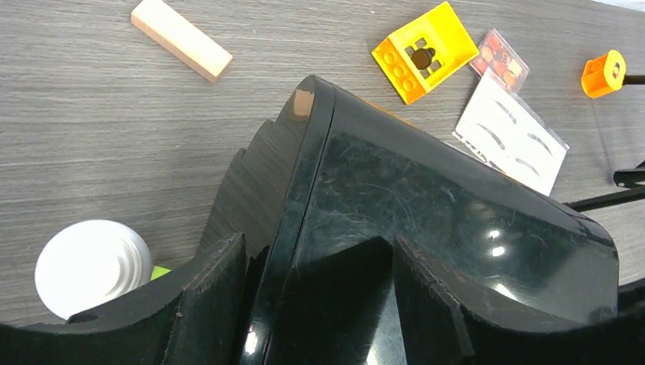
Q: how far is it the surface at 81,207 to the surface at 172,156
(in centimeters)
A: I'd say 7.0 cm.
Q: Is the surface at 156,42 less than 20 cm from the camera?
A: No
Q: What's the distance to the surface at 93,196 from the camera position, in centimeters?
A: Looks like 27.5 cm.
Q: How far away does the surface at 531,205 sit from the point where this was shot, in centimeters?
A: Its depth is about 18.9 cm.
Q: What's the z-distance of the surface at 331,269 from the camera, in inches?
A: 5.4 in, roughly.
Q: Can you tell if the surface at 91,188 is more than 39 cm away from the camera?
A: No
